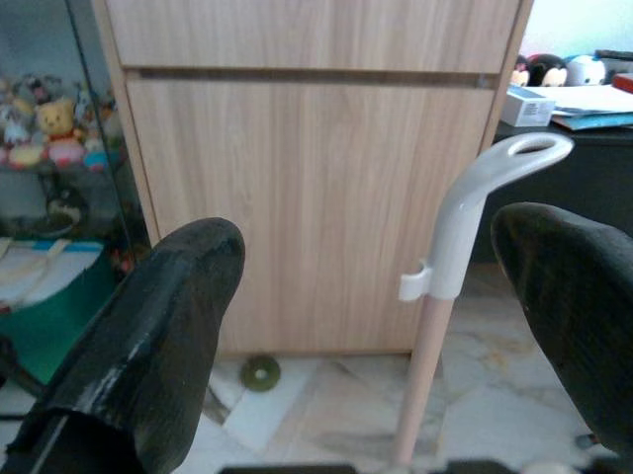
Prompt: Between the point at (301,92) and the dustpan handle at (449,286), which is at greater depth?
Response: the point at (301,92)

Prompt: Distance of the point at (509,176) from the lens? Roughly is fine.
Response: around 248 millimetres

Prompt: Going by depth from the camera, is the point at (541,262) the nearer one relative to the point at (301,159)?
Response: yep

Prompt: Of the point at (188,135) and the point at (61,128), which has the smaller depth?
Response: the point at (188,135)

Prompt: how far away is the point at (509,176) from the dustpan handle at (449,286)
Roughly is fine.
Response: around 79 millimetres

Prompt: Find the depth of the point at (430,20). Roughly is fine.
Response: around 564 millimetres

